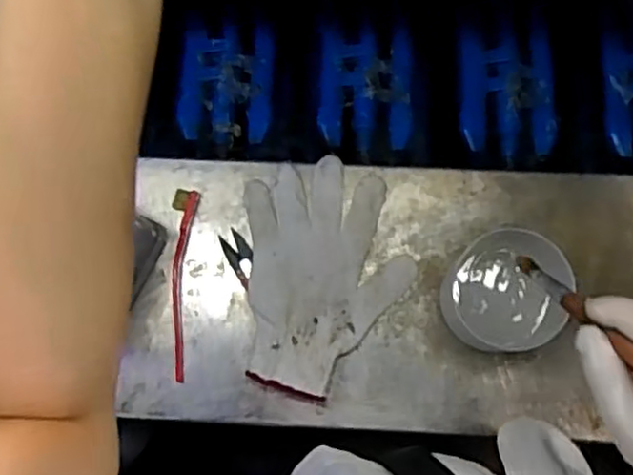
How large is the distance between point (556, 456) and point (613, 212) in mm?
230

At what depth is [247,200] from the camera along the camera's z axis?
1.962 ft

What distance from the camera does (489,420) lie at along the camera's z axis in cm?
56.0

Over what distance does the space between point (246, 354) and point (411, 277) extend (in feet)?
0.53

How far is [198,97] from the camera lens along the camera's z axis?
0.66 meters

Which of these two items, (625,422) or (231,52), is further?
(231,52)

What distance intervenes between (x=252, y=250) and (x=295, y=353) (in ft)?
0.33

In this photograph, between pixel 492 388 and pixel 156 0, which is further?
pixel 492 388

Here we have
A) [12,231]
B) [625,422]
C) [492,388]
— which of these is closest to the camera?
[12,231]

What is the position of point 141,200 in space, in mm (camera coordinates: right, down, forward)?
(-159, -33, 607)

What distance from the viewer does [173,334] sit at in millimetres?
590

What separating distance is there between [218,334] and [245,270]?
0.06m

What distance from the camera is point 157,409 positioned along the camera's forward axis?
1.894 feet

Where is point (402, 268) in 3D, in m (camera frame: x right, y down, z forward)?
(0.077, 0.028, 0.587)

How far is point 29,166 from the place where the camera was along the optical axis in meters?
0.23

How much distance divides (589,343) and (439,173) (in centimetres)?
28.5

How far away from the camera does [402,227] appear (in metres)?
0.59

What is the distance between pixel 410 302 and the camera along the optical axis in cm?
58.3

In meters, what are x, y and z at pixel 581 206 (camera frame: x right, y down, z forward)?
(0.239, -0.028, 0.586)

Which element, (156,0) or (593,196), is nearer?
(156,0)

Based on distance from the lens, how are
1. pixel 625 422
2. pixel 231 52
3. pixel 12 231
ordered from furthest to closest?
pixel 231 52 → pixel 625 422 → pixel 12 231

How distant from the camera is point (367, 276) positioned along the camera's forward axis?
585 mm

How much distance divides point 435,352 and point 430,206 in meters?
0.13
